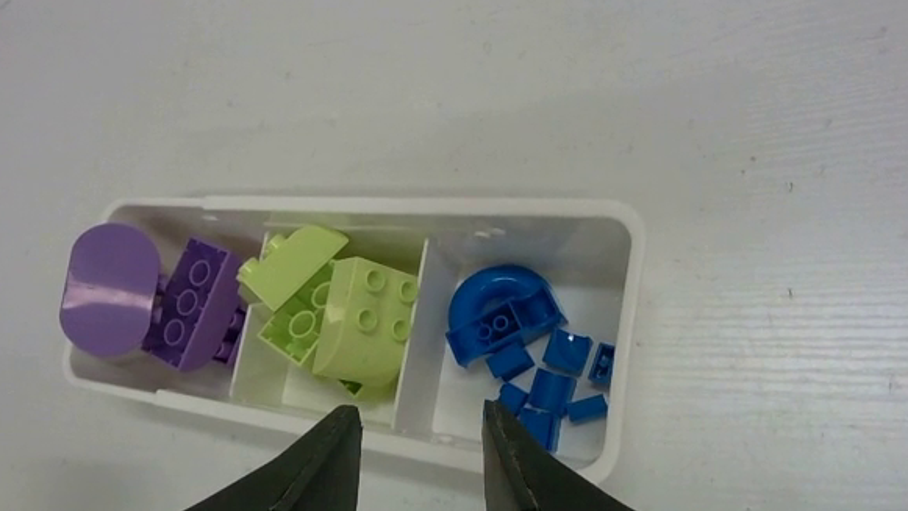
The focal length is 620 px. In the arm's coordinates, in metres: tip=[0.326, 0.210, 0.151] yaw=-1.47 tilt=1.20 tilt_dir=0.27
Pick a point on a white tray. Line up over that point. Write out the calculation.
White tray: at (408, 208)
Spot straight below the gripper: (553, 462)
Gap right in the picture ~ -0.034 m
Gap up in the picture ~ 0.094 m
Picture right, in the arm's axes = (cos(yaw), sin(yaw)) = (cos(-1.47), sin(-1.47)) = (0.101, -0.995)
Picture up, in the arm's axes = (-sin(yaw), cos(yaw)) = (0.995, 0.101)
Move = gap right * picture right + gap up * picture up = -0.034 * (0.101, -0.995) + 0.094 * (0.995, 0.101) = (0.090, 0.043) m
Goal = tip + move = (0.326, 0.210) + (0.090, 0.043) = (0.416, 0.253) m
Distance to move = sqrt(0.090**2 + 0.043**2) = 0.100 m
Lined up already (within 0.02 m)? 0.100 >= 0.02, so no
